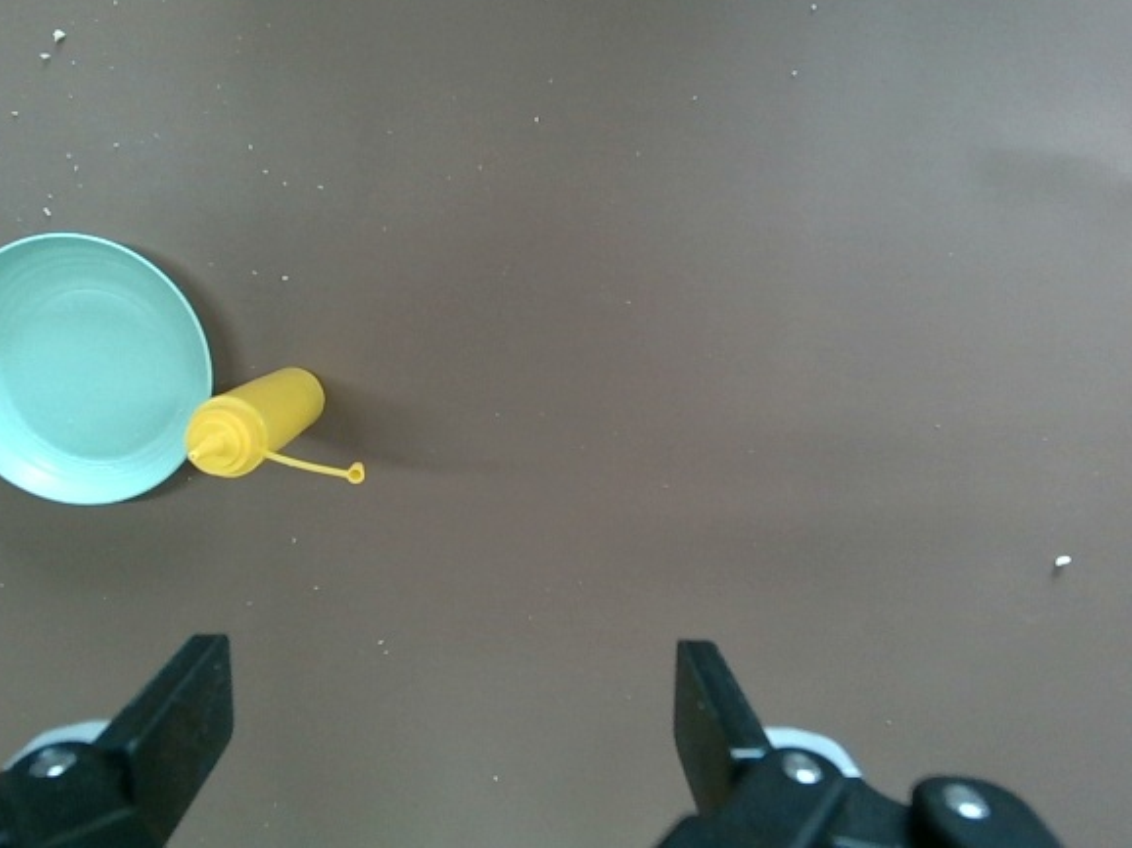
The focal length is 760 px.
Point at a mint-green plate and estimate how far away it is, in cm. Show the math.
Pixel: (77, 373)
Edges: (25, 488), (119, 245)
Apparent size = √((119 - 25)² + (488 - 245)²) = 261 px
Real size ≈ 19.6 cm
Distance from the camera = focal length · real size / apparent size = 760 · 19.6 / 261 = 57.1 cm
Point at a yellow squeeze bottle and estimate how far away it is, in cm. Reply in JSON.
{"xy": [237, 431], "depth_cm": 42.3}
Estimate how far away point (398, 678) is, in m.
0.61
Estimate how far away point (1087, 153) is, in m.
0.55
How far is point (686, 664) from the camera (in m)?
0.14
